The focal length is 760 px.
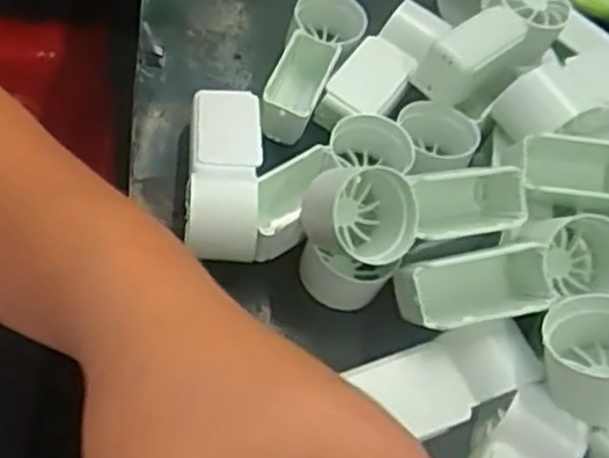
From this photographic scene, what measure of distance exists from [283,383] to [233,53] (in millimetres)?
276

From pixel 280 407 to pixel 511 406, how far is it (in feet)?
0.557

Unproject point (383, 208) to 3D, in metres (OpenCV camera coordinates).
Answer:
(0.034, -0.010, 0.354)

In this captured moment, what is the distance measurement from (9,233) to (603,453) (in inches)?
9.17

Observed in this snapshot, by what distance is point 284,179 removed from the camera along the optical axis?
0.383 metres

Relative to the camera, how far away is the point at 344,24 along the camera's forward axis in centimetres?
43.1

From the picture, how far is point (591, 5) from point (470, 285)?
0.245 meters

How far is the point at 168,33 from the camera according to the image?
1.398 feet

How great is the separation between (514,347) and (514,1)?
0.184m

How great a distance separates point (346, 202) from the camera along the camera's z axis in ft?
1.131

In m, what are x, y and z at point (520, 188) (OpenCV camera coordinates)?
(0.093, -0.020, 0.361)

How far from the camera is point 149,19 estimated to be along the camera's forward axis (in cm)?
42.7

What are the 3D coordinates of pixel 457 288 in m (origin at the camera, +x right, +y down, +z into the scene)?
(0.067, 0.025, 0.371)

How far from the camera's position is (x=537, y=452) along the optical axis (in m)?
0.328

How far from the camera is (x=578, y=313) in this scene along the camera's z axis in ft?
1.099

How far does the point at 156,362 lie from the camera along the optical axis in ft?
0.636

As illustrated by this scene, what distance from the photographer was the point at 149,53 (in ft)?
1.353
